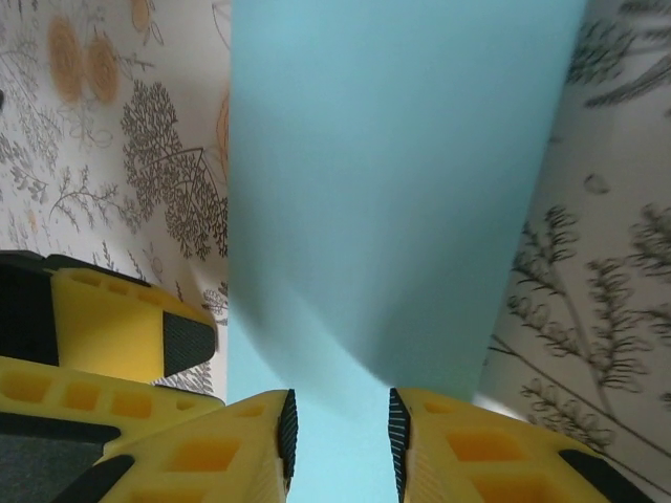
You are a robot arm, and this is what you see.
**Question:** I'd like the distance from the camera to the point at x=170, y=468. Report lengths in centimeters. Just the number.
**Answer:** 6.0

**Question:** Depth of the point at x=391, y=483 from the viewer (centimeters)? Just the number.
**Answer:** 12.5

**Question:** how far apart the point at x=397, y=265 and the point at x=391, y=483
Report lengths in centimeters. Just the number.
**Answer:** 7.0

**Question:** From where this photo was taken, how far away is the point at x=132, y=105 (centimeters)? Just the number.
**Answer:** 17.2

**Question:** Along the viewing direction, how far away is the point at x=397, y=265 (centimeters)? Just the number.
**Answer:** 10.7

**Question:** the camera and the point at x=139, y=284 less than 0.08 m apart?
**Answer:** nope

